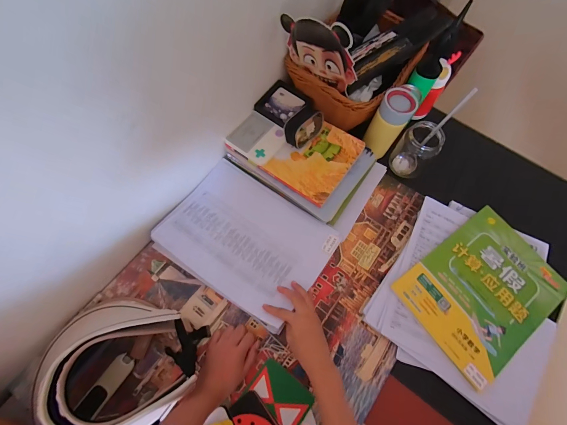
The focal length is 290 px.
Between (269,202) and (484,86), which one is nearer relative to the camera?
(269,202)

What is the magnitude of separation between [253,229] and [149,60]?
1.045 ft

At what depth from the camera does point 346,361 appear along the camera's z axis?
0.495 meters

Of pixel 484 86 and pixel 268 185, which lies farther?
pixel 484 86

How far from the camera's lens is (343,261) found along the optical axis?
56.3 centimetres

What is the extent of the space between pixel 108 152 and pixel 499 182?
0.810 metres

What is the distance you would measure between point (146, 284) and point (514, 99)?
5.288 feet

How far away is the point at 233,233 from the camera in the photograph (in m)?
0.554

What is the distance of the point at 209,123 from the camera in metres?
0.528

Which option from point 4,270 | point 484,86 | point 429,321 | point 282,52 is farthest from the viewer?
point 484,86

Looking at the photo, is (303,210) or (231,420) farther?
(303,210)

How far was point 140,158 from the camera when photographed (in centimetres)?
44.7

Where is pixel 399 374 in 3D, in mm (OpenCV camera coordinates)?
(227, 319, 561)

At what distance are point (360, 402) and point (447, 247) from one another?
323 mm

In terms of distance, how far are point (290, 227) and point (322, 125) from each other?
0.221m

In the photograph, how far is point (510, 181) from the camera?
2.208ft

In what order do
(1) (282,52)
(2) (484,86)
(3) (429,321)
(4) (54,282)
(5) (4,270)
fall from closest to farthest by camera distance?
1. (5) (4,270)
2. (4) (54,282)
3. (3) (429,321)
4. (1) (282,52)
5. (2) (484,86)

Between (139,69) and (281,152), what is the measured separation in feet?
0.908

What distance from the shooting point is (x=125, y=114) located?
39.6cm

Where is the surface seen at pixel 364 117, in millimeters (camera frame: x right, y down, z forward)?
(163, -190, 574)

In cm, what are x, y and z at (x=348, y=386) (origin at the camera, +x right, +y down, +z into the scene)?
(11.0, 29.3, 48.1)

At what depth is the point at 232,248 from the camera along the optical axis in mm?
544

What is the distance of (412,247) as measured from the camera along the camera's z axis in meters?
0.560
